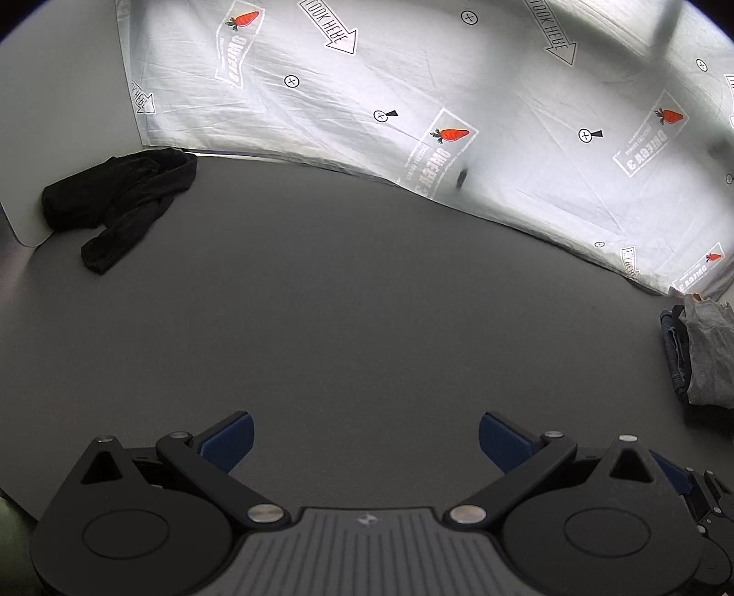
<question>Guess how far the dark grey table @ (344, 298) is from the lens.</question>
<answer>The dark grey table @ (344, 298) sits about 45.9 cm away.</answer>
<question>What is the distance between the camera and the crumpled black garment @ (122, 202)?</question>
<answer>Close to 46.5 cm.</answer>
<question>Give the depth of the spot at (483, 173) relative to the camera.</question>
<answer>Its depth is about 60.7 cm.</answer>
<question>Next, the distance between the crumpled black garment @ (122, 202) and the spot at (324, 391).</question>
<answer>Just about 49.7 cm.</answer>
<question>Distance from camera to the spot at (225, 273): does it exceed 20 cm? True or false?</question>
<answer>true</answer>
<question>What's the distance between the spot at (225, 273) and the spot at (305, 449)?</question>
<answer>26.8 cm or so.</answer>
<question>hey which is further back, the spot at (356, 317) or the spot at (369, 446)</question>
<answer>The spot at (356, 317) sits farther back.</answer>
